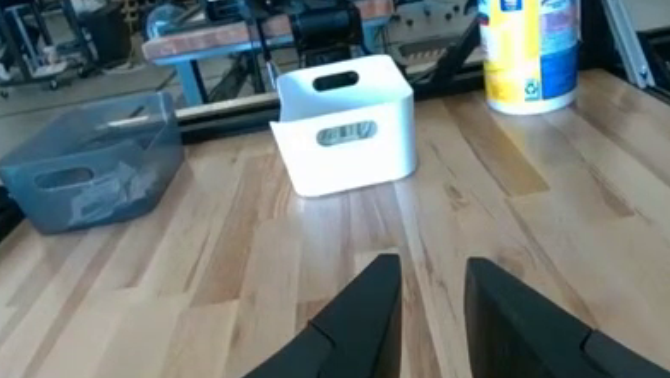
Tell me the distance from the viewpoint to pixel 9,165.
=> 58.4 centimetres
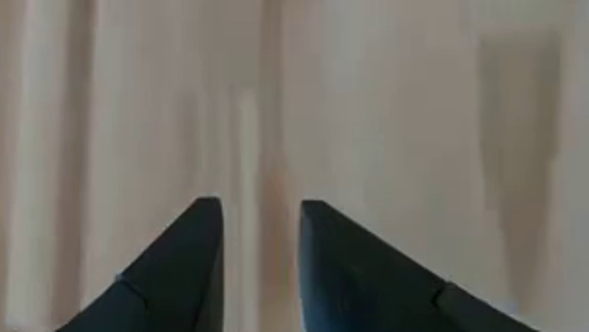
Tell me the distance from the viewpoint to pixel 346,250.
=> 8.8 centimetres
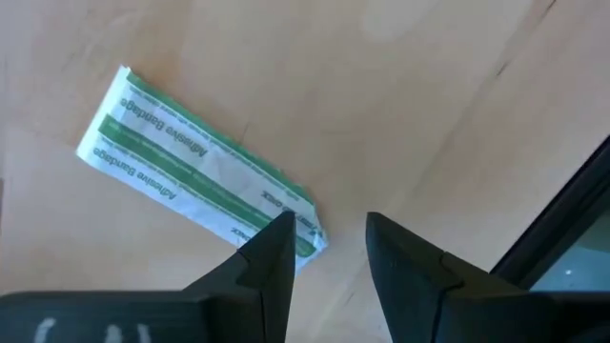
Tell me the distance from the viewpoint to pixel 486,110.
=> 10.4 centimetres
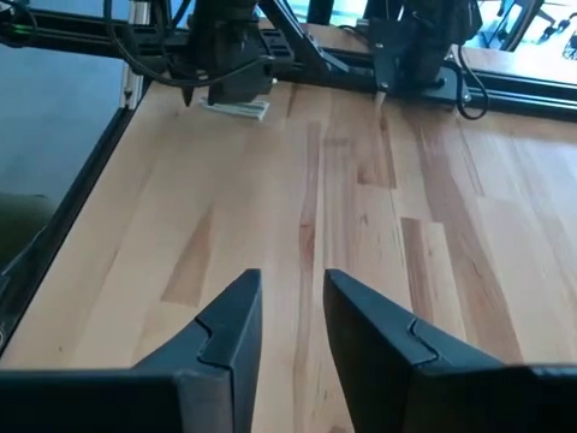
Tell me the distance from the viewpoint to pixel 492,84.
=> 58.3 centimetres
